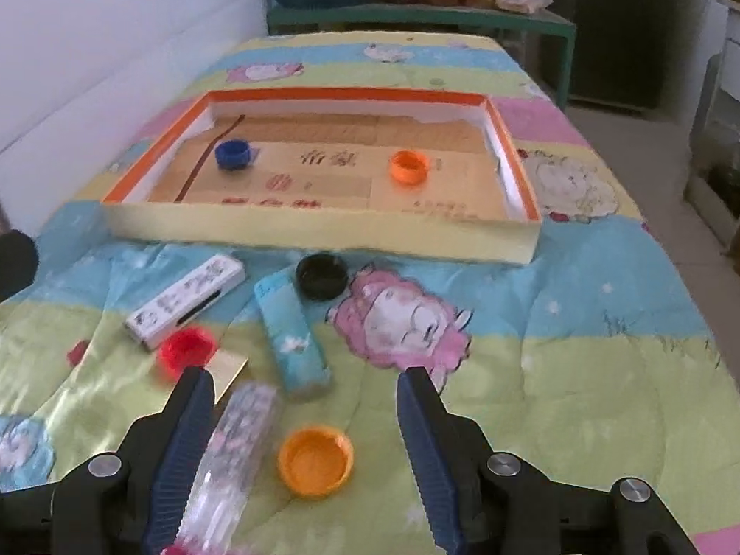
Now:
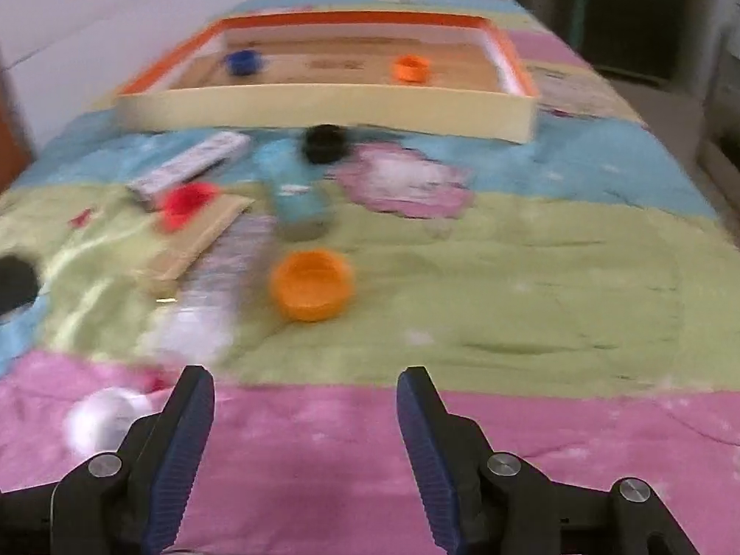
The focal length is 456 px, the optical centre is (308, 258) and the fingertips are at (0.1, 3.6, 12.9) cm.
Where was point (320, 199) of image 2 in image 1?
[319, 357]
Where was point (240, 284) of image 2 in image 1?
[247, 466]
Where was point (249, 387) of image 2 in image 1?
out of view
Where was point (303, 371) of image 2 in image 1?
[311, 547]
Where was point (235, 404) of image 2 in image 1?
out of view
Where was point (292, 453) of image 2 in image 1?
out of view
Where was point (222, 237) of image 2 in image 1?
[225, 411]
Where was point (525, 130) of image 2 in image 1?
[525, 253]
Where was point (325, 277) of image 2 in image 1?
[328, 454]
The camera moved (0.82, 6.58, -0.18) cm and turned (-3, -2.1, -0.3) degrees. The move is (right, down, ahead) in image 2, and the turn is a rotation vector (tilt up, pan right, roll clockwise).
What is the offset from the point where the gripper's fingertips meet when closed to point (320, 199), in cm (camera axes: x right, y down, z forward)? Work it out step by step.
Same point in image 1: (319, 357)
Lens distortion: small
Corrected for the turn = (319, 357) rotated by (3, 2.1, 0.3) degrees = (335, 332)
Shift in y = 332 - 199 = 133 px
Pixels from centre = 332 - 258 = 74 px
Depth = (focal length * move down - pixels from centre * move ahead) / shift = (456 * 6.58 - 74 * (-0.18)) / 133 = (3000.48 - (-13.32)) / 133 = 3013.8 / 133 = 22.7 cm
Right of the camera = (x - centre x) * depth / focal length = (320 - 308) * 22.7 / 456 = 0.6 cm
Down from the camera = (y - centre y) * depth / focal length = (199 - 258) * 22.7 / 456 = -2.9 cm
From the fingertips = (right, down, depth) - fingertips = (0.6, -2.9, 22.7) - (0.1, 3.6, 12.9) = (0.5, -6.5, 9.8) cm
Between the fingers? no
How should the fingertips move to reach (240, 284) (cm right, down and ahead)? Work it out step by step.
Same point in image 1: (247, 466)
Lens distortion: too large to triangulate
Estimated depth: about 17.7 cm
Right of the camera = (x - centre x) * depth / focal length = (240 - 308) * 17.7 / 456 = -2.6 cm
Down from the camera = (y - centre y) * depth / focal length = (284 - 258) * 17.7 / 456 = 1.0 cm
From the fingertips = (right, down, depth) - fingertips = (-2.6, 1.0, 17.7) - (0.1, 3.6, 12.9) = (-2.7, -2.6, 4.8) cm
Between the fingers? no
